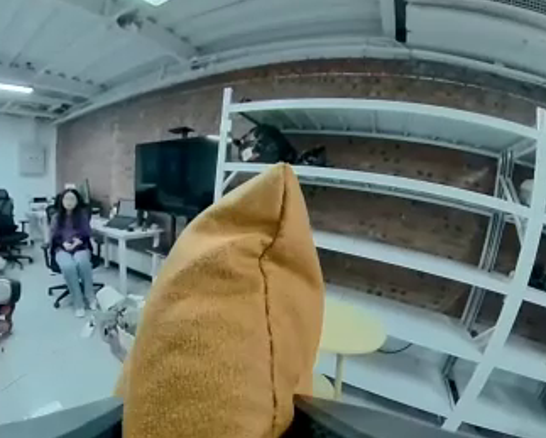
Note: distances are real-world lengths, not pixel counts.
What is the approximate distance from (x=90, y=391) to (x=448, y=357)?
2.658 metres

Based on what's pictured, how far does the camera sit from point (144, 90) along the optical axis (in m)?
2.998

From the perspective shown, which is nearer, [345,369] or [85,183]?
[345,369]

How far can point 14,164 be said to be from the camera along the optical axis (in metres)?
3.593

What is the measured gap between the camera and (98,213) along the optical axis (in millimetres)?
3570

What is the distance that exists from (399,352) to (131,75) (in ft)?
15.400

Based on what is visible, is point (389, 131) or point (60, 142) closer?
point (389, 131)

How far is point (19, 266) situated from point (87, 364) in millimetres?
3016

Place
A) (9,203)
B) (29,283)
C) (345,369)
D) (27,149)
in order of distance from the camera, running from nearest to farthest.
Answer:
(345,369), (29,283), (9,203), (27,149)

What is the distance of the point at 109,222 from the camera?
2.684 m

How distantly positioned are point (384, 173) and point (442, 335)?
1.262 meters

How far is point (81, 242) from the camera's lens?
7.208 feet

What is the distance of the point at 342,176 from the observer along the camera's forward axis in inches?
61.84

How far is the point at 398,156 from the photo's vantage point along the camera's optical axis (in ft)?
6.664

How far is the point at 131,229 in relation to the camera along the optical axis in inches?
103.86

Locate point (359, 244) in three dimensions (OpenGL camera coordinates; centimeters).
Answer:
(55.9, -15.1, -165.7)

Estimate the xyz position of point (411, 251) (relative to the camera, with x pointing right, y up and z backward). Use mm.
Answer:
(1097, -216, -1958)

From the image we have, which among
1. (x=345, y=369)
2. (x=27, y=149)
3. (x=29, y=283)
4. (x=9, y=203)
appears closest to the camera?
(x=345, y=369)

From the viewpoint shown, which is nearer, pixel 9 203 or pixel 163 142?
pixel 163 142

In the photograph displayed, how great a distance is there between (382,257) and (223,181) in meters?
1.221

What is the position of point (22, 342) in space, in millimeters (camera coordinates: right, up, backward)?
(-1986, -906, -1262)

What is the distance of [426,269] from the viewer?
139.2 centimetres

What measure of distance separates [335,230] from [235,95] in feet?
5.508
